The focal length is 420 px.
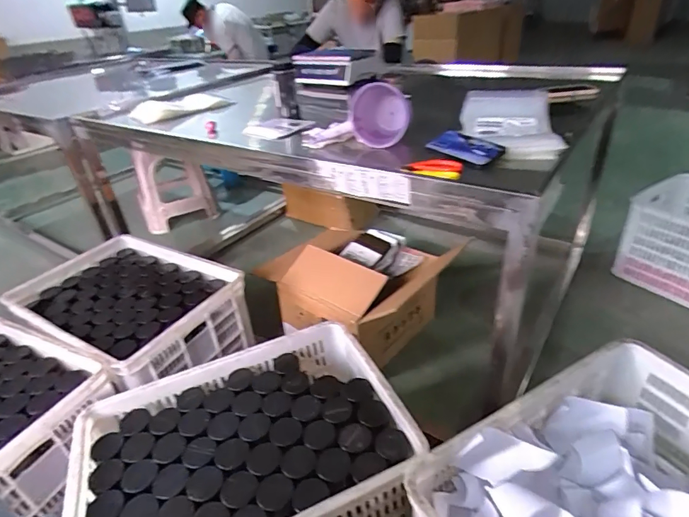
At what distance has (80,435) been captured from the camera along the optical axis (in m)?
0.838

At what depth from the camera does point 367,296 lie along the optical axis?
46.53 inches

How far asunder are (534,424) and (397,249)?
0.698 m

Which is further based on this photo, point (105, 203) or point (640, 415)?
point (105, 203)

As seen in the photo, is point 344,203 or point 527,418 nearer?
point 527,418

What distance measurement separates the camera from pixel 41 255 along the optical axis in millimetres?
2230

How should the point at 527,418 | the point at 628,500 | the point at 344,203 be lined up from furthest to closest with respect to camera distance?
the point at 344,203 → the point at 527,418 → the point at 628,500

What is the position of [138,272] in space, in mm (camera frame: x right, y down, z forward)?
(-671, 44, 1375)

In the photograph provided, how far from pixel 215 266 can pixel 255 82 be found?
2.796 feet

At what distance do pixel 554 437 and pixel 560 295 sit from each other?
74.9 centimetres

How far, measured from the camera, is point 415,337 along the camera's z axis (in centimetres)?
138.6

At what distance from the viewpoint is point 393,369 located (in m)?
1.326

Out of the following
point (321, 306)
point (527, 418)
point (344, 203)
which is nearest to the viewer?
point (527, 418)

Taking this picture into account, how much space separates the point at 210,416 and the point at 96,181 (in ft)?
4.182

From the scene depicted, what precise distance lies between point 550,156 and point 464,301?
95.1cm

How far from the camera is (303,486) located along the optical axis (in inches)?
28.83

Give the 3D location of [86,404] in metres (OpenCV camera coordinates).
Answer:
(-0.561, 0.318, 0.920)

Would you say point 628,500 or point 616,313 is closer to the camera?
point 628,500

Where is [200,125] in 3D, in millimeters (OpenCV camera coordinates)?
(-406, -376, 1192)

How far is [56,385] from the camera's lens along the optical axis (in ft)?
3.183

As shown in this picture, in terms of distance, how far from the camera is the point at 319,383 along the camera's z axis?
0.922 m

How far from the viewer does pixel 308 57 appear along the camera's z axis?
149.9 centimetres

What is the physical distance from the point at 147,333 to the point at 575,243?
1543 millimetres
